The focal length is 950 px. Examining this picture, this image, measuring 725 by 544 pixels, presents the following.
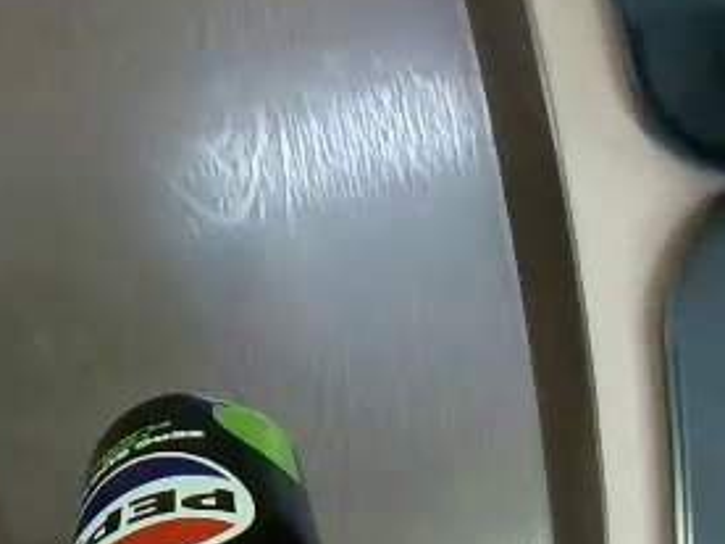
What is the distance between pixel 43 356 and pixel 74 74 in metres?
0.114

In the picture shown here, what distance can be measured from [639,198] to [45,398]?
0.273m

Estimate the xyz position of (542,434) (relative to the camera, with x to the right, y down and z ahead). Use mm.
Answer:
(83, 72, 425)

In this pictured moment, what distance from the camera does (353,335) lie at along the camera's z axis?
397mm

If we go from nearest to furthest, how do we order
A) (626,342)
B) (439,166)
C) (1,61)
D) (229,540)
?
1. (229,540)
2. (1,61)
3. (439,166)
4. (626,342)

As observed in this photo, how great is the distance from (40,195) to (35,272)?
31 mm

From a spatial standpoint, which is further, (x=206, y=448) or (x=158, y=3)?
(x=158, y=3)

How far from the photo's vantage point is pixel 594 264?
0.418 metres

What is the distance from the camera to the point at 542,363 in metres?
0.417

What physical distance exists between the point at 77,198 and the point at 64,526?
142 millimetres

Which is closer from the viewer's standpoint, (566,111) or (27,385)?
(27,385)

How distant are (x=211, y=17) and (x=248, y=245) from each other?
92 millimetres

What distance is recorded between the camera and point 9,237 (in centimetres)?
35.8

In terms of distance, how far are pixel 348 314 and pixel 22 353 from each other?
0.443 ft

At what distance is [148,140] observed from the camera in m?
0.364

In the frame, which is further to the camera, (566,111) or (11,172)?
(566,111)

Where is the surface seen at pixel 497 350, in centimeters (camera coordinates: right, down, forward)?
(6.0, 3.3, 41.3)

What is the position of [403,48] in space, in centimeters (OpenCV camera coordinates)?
(1.8, -9.0, 38.1)

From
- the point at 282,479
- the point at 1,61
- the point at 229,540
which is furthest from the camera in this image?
the point at 1,61

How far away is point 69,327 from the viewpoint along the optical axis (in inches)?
14.55

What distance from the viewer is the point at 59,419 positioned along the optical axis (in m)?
0.375

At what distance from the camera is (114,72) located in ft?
1.170

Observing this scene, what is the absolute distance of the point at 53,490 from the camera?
380 millimetres
